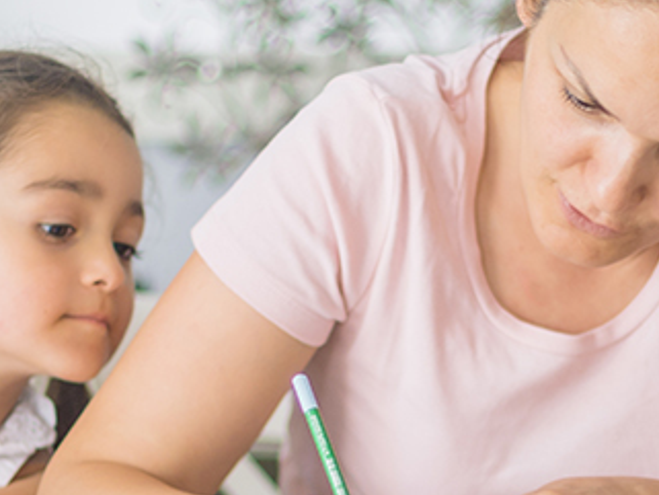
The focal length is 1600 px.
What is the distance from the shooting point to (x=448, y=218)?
1.12 metres

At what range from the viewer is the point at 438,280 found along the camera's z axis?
1109 mm

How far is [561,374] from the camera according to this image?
1.12 metres

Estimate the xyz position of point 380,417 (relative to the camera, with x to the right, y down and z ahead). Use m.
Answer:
(0.04, 0.12, 1.15)

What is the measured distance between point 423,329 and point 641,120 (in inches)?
10.0

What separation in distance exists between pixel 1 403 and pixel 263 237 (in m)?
0.46

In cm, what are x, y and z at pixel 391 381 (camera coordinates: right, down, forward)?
(4, 9, 113)

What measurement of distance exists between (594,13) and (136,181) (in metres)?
0.57

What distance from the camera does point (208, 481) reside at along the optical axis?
3.66ft

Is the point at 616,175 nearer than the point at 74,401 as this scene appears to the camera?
Yes

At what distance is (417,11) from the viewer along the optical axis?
88.6 inches

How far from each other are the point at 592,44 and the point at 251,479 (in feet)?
2.59

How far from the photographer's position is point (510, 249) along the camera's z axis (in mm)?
1144

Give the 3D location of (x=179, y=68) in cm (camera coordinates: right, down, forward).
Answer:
(-20, -24, 218)

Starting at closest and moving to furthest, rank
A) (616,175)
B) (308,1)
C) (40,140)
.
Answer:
(616,175) → (40,140) → (308,1)

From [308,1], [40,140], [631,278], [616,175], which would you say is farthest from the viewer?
[308,1]

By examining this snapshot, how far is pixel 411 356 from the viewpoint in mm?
1115

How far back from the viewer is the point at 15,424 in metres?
1.45

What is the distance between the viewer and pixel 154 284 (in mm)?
2358

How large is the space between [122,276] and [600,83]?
0.55m

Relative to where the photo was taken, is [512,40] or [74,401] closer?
[512,40]

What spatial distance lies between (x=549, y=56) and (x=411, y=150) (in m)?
0.15
